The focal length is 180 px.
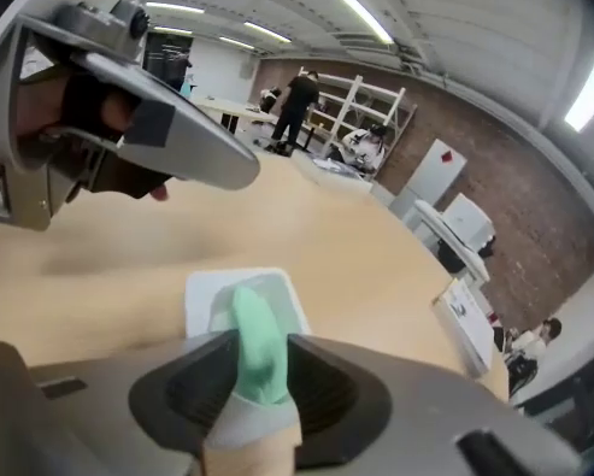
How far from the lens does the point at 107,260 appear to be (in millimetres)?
132

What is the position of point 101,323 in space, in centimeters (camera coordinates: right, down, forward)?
(-16.6, 7.6, 9.4)

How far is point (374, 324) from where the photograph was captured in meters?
0.242

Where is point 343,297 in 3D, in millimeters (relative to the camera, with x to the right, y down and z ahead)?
(68, 83, 256)

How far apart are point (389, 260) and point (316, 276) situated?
0.219m

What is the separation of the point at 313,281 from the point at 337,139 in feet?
13.656

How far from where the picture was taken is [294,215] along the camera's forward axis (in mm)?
354

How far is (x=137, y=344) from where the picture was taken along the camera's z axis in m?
0.104

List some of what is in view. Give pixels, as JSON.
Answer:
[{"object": "soap", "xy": [260, 335]}]

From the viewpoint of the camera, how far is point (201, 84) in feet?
14.958

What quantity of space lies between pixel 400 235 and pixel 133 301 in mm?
629

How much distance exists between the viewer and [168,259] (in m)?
0.173

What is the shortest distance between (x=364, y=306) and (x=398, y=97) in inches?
141.19

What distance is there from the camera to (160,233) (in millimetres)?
191

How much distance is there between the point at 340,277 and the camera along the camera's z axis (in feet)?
0.922

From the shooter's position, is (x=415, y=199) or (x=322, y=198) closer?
(x=322, y=198)

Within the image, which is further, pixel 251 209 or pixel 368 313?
pixel 251 209

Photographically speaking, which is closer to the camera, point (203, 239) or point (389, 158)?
point (203, 239)
